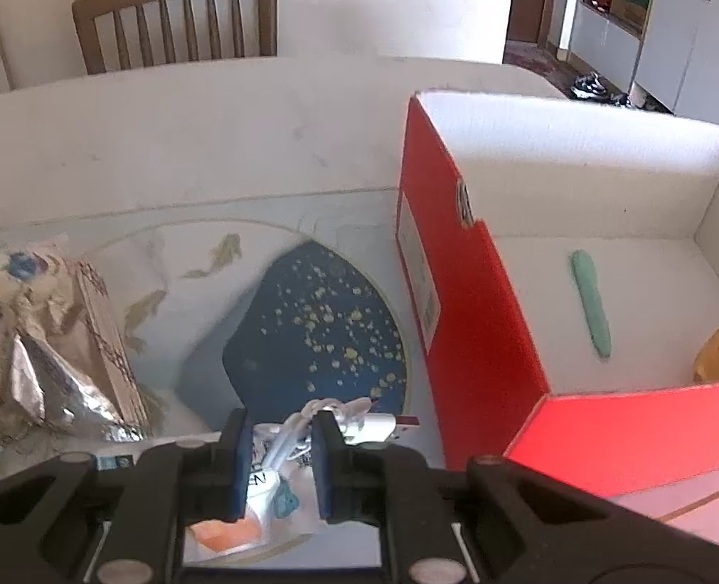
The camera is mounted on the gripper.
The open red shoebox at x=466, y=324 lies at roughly 22.6 cm from the camera.
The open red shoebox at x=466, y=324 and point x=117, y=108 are 46.1 cm apart.
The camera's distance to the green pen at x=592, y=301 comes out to 33.6 cm.
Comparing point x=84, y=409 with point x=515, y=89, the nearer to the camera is point x=84, y=409.
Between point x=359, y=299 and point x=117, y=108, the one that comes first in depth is point x=359, y=299.
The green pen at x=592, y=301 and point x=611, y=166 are 9.9 cm apart.
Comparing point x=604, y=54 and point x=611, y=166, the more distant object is point x=604, y=54.
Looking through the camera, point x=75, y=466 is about 7.7 cm away.
